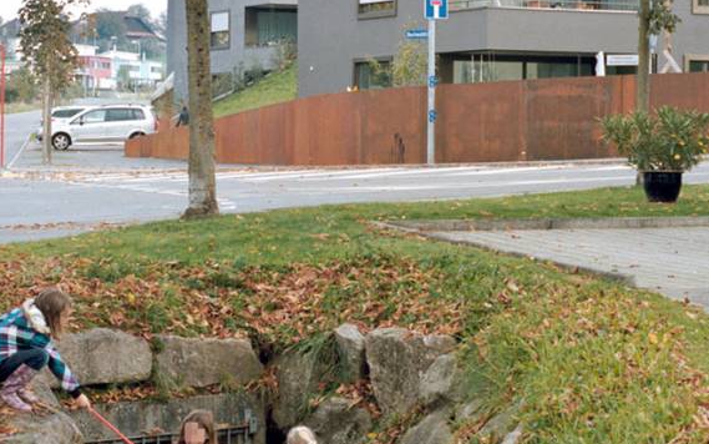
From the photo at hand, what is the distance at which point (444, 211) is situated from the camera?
17145mm

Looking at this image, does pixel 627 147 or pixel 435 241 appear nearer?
pixel 435 241

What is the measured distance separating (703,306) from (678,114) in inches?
305

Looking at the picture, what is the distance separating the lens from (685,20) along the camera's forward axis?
42.2 metres

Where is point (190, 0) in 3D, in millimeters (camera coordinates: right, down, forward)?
(-1701, -2292, 16158)

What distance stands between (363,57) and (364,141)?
7.30m

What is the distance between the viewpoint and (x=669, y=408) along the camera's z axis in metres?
7.20

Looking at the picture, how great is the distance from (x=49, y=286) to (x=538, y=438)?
5099mm

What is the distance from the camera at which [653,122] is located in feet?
59.5

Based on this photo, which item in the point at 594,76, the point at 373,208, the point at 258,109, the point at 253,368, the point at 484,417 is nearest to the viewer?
the point at 484,417

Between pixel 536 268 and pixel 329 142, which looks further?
pixel 329 142

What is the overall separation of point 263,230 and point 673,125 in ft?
18.4

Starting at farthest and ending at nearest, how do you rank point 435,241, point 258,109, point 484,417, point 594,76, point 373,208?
point 258,109, point 594,76, point 373,208, point 435,241, point 484,417

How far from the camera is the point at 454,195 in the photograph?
23356mm

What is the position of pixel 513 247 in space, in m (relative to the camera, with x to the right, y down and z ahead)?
(1.42, 0.23, 13.85)

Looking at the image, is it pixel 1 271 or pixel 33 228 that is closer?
pixel 1 271

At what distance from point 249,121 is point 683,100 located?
16319mm

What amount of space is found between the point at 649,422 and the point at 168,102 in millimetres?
67058

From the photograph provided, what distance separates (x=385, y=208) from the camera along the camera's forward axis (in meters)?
17.4

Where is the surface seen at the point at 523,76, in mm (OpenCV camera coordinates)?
(4728, -4044, 43188)

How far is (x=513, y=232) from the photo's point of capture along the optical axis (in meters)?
16.0

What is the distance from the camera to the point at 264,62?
6482cm

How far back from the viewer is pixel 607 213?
56.0 feet
